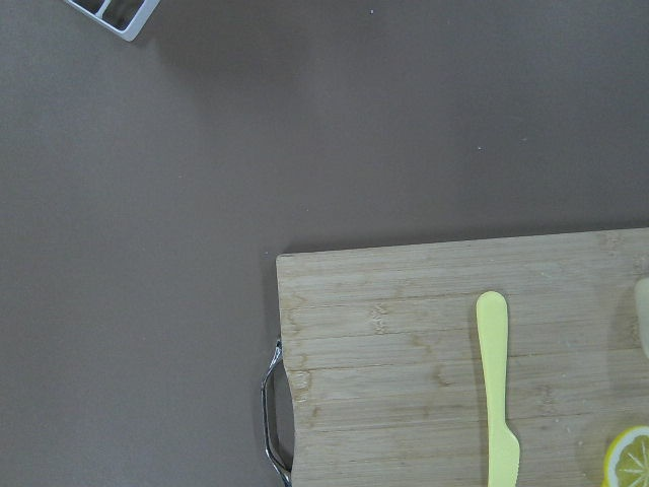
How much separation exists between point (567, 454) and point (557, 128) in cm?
24.3

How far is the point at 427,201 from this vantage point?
36.1 cm

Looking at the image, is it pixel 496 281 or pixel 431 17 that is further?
pixel 431 17

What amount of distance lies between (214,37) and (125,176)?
12.8cm

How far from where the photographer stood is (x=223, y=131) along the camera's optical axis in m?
0.363

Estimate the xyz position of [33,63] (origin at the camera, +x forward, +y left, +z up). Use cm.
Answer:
(36.5, 22.7, 14.2)

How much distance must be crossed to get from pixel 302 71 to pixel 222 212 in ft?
0.412

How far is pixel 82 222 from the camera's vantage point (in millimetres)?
360

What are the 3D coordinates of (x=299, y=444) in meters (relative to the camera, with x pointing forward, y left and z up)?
(0.340, 0.018, -0.143)

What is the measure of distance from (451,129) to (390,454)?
0.246m

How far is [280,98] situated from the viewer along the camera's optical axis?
14.34 inches

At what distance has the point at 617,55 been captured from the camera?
36.6cm

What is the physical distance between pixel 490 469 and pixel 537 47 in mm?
320

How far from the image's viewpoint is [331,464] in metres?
0.340

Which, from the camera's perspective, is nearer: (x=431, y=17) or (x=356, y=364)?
(x=356, y=364)

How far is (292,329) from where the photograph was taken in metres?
0.342

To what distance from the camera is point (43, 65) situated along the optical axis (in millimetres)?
365

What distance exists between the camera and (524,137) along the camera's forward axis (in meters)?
0.363

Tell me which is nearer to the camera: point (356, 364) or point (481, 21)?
point (356, 364)

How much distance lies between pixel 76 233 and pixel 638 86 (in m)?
0.448

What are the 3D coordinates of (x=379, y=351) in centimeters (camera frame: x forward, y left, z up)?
(34.2, -4.0, -7.6)
